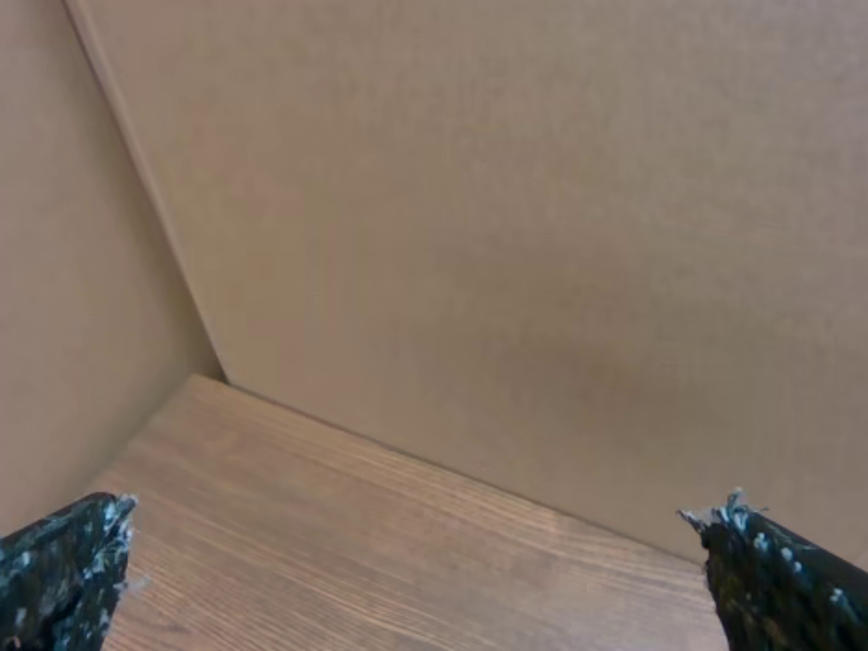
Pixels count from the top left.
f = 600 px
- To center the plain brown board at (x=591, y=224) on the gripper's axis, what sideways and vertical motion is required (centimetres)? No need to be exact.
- Shift 11 cm right and 4 cm down.
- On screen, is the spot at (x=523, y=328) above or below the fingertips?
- In the picture, the spot at (x=523, y=328) is above the fingertips.
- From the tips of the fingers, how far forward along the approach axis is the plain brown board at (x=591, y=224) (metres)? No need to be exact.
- Roughly 0.30 m ahead of the tips.
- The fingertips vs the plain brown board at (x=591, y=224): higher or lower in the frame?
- The fingertips are lower in the frame.
